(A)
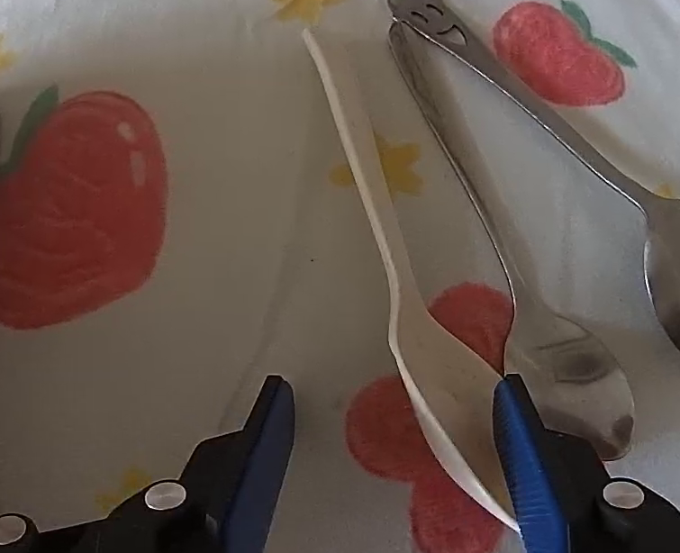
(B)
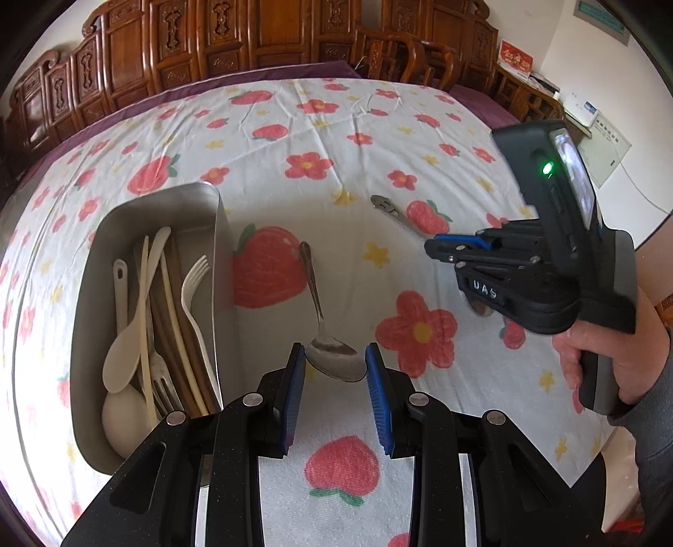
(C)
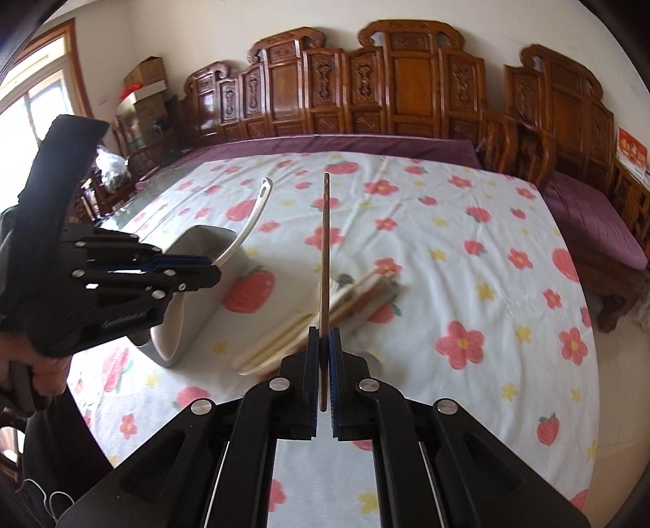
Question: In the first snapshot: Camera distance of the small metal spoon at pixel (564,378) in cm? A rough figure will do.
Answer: Close to 13 cm.

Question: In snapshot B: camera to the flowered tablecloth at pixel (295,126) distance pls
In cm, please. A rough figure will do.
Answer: Roughly 31 cm.

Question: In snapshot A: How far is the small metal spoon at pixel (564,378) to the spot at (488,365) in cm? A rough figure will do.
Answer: Close to 2 cm.

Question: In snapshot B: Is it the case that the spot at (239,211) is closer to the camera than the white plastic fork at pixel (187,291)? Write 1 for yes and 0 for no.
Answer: 0

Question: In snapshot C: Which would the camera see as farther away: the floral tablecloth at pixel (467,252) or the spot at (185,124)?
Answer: The spot at (185,124) sits farther back.

